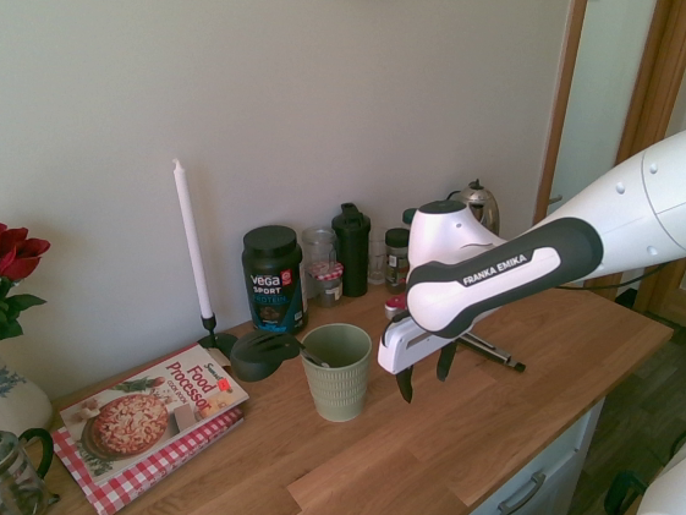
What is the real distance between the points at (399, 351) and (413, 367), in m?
0.073
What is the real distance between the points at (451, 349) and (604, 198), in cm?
44.1
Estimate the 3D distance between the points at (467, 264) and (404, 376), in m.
0.310
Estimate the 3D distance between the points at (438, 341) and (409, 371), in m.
0.068
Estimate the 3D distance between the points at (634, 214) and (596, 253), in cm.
4.7
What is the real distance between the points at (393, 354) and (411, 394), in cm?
12.8
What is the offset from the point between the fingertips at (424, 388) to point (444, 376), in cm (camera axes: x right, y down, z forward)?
3.7, -2.0, 0.9
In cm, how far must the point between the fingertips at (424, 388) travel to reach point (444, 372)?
4.6
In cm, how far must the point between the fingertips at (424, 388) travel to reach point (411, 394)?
5.0
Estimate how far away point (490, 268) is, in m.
0.524
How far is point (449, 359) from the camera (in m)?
0.852
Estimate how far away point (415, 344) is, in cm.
75.4
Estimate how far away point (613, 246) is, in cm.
45.5
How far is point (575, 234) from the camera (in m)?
0.459
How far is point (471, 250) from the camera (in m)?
0.635
